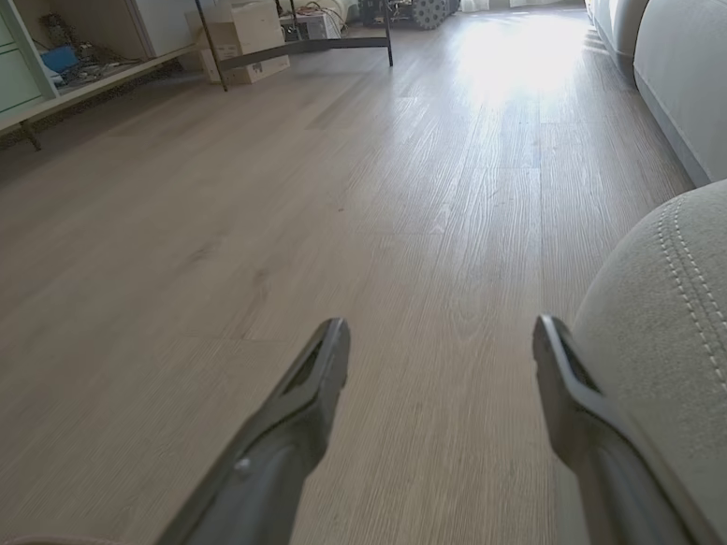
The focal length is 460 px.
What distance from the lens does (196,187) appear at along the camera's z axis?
129.2 cm

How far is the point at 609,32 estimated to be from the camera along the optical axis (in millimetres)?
1486

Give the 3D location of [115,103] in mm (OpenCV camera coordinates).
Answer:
(-1109, -768, 2257)

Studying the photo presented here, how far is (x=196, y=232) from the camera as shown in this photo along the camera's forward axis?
107.9 cm

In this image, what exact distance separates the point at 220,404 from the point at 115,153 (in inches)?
50.52

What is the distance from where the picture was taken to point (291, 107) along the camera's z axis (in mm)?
1783

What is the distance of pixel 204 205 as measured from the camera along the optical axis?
119.2 centimetres

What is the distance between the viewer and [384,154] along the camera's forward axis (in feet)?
4.156

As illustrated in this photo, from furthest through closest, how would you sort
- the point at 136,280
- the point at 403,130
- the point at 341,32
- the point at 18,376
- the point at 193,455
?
the point at 341,32
the point at 403,130
the point at 136,280
the point at 18,376
the point at 193,455

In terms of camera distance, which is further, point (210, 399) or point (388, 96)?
point (388, 96)

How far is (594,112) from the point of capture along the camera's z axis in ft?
4.190

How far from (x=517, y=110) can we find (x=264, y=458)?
59.08 inches

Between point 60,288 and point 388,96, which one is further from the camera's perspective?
point 388,96

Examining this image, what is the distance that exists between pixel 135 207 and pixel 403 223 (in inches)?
27.71

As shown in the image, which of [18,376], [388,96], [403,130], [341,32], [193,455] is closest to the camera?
[193,455]

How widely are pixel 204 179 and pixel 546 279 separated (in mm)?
976

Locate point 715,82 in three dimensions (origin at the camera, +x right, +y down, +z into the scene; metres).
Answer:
(0.560, -0.305, 0.656)

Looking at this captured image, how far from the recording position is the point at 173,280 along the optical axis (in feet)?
3.048

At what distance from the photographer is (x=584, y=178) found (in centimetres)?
97.3

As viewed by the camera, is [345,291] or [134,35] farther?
[134,35]

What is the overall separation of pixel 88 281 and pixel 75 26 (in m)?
1.548

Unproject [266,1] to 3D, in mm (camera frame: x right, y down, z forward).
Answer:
(-435, -1224, 2138)

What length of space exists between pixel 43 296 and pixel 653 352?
1061 millimetres
